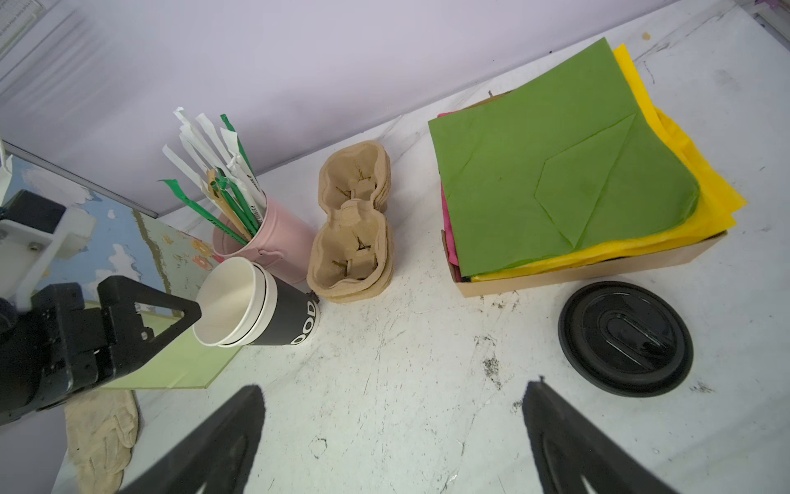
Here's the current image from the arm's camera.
If the nested small black paper cups at pixel (290, 321) is going to bump into the round black plastic lid at pixel (624, 337) by moving sideways, it has to move which way in the picture, right or left?
=> Right.
Cutting the photo along a vertical line between the round black plastic lid at pixel (624, 337) and the nested small black paper cups at pixel (290, 321), which half, right or left, would the round black plastic lid at pixel (624, 337) end up in?
=> Right.
